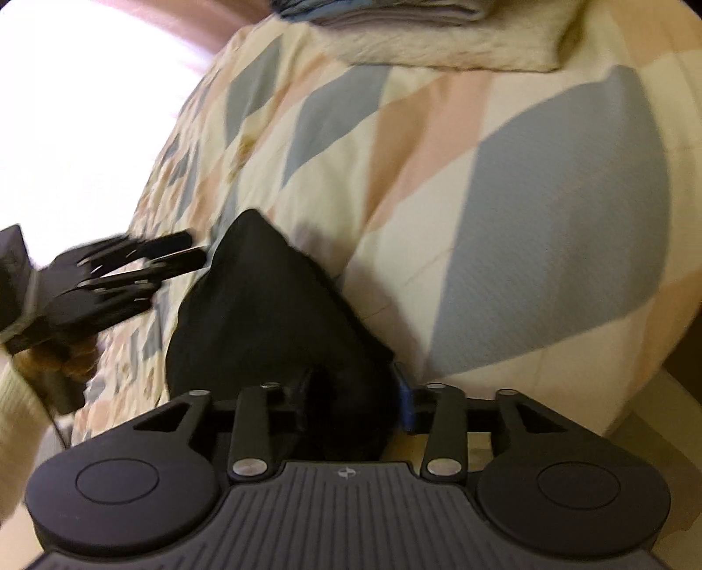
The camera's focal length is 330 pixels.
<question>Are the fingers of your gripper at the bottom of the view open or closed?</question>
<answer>My gripper is open, with a gap between its fingers.</answer>
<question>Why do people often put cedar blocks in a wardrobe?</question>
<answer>The scent of cedar helps keep moths away from clothes.</answer>
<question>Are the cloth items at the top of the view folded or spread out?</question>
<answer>They are folded and stacked.</answer>
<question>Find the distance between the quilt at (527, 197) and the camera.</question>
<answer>approximately 13.8cm</answer>
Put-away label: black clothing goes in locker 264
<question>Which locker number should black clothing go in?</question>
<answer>Locker 264</answer>
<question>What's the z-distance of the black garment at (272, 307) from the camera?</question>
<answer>approximately 18.8cm</answer>
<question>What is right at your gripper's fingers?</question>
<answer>A piece of black cloth is right at my fingers.</answer>
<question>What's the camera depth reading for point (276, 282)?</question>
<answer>approximately 19.1cm</answer>
